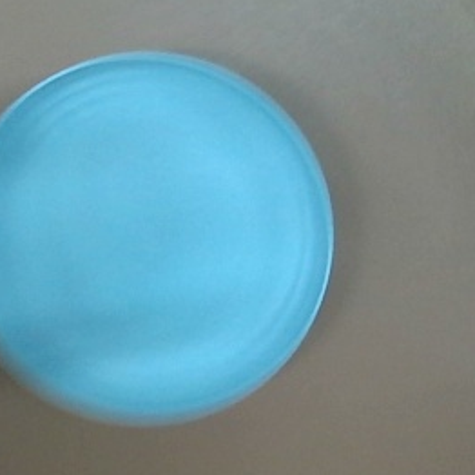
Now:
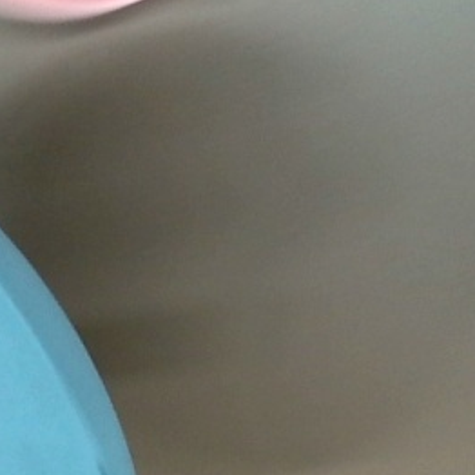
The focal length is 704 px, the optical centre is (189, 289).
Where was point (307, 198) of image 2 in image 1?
out of view
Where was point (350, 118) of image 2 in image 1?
out of view
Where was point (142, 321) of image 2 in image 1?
out of view
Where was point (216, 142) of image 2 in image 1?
out of view
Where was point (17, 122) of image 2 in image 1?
out of view
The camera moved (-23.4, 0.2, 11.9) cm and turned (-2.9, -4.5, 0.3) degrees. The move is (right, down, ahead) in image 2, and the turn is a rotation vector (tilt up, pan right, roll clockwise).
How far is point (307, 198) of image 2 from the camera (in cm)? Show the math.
Match in image 1: out of view, so can't triangulate
Depth by eye ≈ 29.2 cm
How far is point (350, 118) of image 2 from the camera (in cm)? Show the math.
Match in image 1: out of view, so can't triangulate
Depth by eye ≈ 27.9 cm
